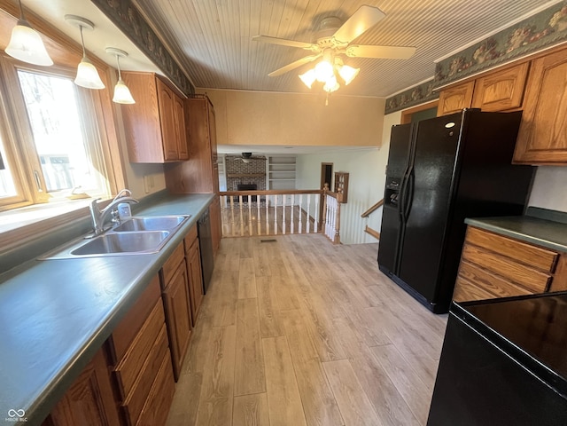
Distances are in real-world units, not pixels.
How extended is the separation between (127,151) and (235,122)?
1.87 meters

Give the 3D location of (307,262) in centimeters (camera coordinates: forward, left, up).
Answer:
(308, -33, -67)

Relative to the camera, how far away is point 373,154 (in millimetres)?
4121

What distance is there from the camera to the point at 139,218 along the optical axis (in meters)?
1.83

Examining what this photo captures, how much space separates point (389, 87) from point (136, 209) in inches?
144

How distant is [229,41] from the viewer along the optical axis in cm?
206

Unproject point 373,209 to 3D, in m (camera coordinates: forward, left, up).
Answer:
(3.93, -1.57, 0.07)

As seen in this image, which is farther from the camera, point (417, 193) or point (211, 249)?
point (211, 249)

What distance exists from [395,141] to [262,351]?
2351 mm

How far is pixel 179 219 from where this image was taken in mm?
1870

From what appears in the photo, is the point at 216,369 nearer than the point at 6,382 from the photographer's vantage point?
No

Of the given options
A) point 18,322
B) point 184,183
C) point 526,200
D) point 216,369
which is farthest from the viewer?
point 184,183

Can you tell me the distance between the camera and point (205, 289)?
2.31 meters

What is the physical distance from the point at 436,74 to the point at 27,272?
374 centimetres

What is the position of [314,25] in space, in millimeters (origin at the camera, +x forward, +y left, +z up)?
(1820, -253, 1510)

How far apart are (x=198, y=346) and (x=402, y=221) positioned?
2.19 metres

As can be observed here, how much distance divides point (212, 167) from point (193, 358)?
2.18 m

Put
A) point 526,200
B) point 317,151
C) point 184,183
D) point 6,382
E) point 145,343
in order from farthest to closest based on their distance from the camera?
point 317,151 > point 184,183 > point 526,200 > point 145,343 > point 6,382

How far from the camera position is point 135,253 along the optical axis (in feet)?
3.86

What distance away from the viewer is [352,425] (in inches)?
47.8

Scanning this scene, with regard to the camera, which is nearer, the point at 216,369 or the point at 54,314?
the point at 54,314

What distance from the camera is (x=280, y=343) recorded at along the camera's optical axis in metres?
1.74

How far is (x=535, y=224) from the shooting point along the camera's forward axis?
67.1 inches
